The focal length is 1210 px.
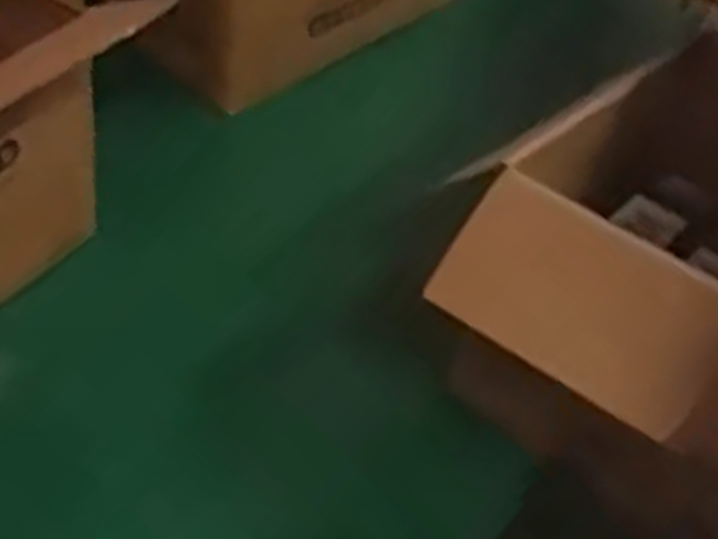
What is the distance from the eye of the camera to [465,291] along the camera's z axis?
61.45 inches

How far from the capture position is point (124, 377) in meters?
1.795

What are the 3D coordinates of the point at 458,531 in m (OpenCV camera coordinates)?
(0.136, 0.373, 1.750)

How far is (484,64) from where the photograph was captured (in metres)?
2.322

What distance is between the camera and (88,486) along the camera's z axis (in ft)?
5.610

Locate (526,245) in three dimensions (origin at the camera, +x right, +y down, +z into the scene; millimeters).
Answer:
(198, -28, 1543)

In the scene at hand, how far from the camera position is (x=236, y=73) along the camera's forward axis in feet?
7.779

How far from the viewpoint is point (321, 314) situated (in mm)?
1833

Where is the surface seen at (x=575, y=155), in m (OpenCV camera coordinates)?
(0.298, -0.159, 1.800)

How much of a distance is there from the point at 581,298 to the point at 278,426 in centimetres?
50.4

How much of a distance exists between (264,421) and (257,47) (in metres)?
0.884

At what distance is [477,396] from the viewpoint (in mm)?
1796

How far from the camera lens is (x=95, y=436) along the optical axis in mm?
1749

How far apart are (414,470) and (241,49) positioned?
3.207ft

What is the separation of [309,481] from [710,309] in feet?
2.007

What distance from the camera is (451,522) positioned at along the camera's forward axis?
1.747 meters

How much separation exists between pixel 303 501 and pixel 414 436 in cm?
18.4
